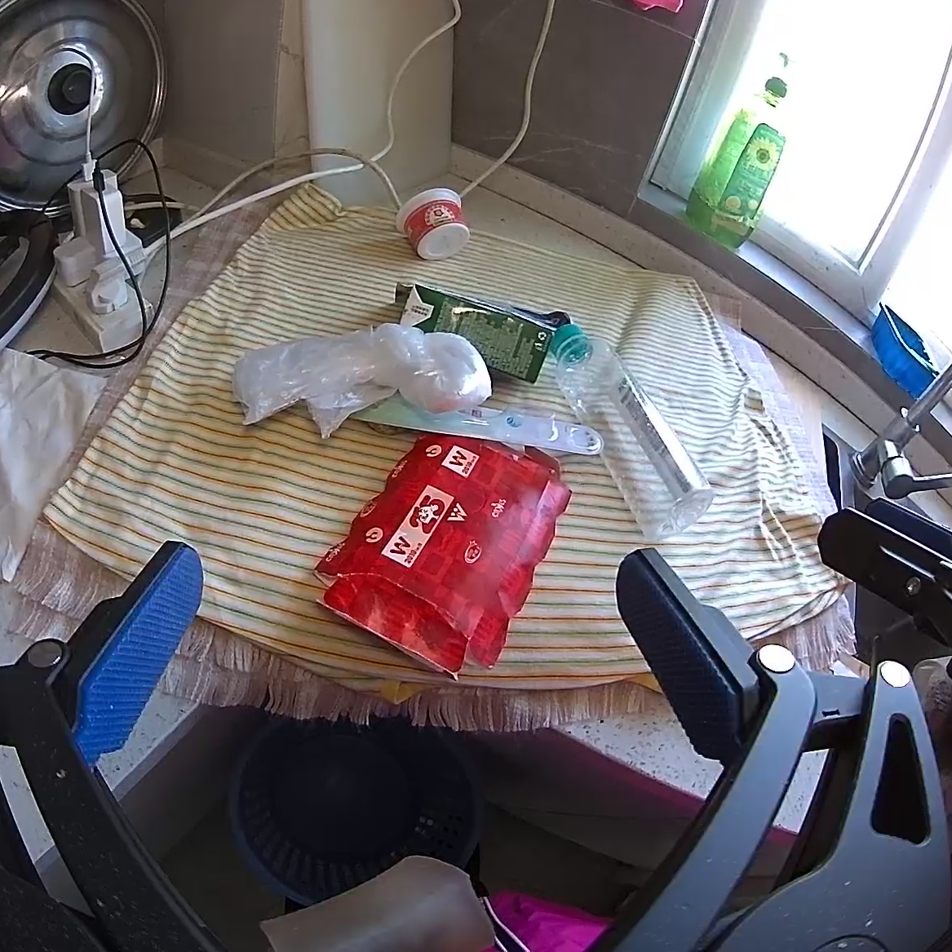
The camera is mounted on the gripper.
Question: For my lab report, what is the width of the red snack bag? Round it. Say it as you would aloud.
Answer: Ten centimetres

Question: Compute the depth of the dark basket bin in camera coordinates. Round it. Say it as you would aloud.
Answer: Fifty-one centimetres

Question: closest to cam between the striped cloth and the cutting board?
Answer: The striped cloth

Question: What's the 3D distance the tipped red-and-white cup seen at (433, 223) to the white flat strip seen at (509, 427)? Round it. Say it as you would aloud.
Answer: Twenty-four centimetres

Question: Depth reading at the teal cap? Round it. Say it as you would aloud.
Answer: Thirty-nine centimetres

